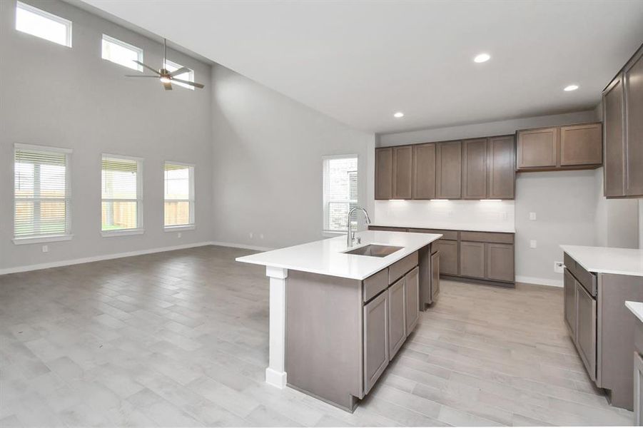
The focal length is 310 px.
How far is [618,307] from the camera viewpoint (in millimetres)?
2035

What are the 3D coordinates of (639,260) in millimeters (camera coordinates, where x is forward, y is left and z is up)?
(2365, -2400, -353)

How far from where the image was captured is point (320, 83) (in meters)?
3.68

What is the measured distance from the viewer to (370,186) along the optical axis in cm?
634

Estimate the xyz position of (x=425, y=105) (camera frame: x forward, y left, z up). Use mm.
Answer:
(4457, -1484, 1540)

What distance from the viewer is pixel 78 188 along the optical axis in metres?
6.35

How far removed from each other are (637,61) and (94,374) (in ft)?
15.3

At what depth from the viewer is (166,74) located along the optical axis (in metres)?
5.36

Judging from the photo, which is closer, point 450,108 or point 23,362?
point 23,362

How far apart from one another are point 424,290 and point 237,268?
3.66 m

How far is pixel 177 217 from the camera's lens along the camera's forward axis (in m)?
8.38

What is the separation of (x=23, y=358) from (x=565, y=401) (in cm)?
412

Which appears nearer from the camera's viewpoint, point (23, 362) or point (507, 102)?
point (23, 362)

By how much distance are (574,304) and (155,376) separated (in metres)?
3.45

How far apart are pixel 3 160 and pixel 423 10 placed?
22.9ft

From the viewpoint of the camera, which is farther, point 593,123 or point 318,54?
point 593,123

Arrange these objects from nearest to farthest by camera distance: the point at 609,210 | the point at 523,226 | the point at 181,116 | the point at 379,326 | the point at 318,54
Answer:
the point at 379,326 → the point at 318,54 → the point at 609,210 → the point at 523,226 → the point at 181,116

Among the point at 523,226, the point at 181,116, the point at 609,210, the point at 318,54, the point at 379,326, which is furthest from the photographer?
the point at 181,116

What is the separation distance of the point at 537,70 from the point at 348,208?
4.26 meters

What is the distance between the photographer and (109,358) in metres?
2.61

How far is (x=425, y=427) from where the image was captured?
183 centimetres

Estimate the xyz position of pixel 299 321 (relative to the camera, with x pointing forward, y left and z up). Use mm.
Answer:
(2193, 155, -753)

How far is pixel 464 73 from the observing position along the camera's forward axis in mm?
3348
